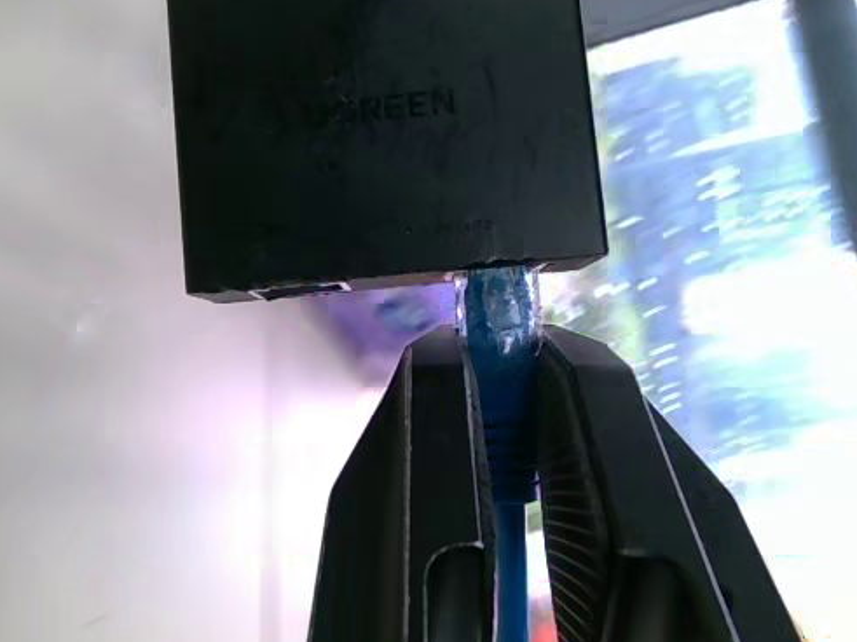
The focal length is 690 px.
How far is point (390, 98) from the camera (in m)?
0.089
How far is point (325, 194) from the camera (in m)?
0.087
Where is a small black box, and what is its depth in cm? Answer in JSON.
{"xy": [386, 119], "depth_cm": 8.9}
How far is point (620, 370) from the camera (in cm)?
8.1
